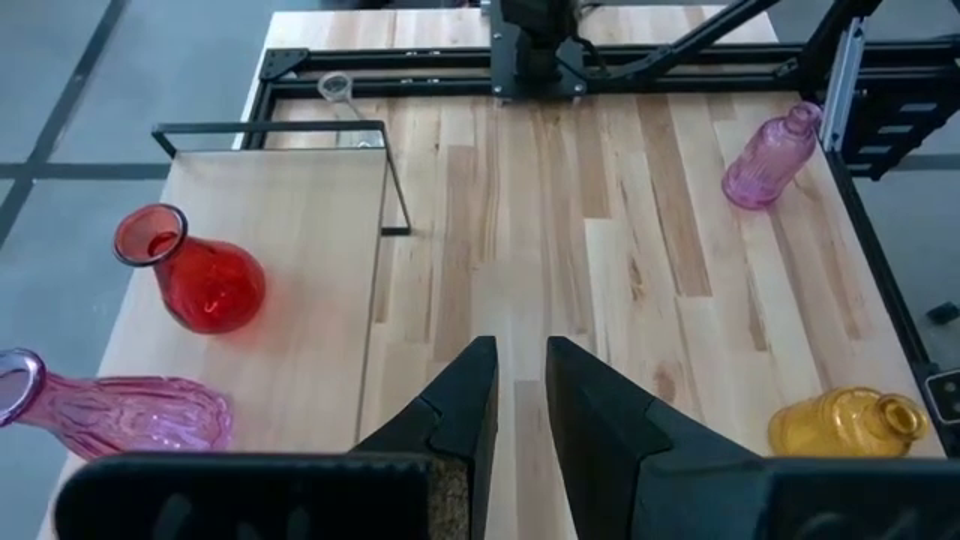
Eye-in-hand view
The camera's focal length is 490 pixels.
- Facing the camera, which way do I nudge the red vase at pixel column 212, row 279 so it gets nearer the yellow vase at pixel column 858, row 422, my left or right?
= left
- Which way do you tap the red vase at pixel column 212, row 279, right or left in this view, to close the gap between it and the pink vase at pixel column 777, row 150?
= right
- If you crop this photo from the top edge downward, is the pink vase at pixel column 777, row 150 the last of the two to be cut away, compared with the red vase at pixel column 212, row 279?
= no
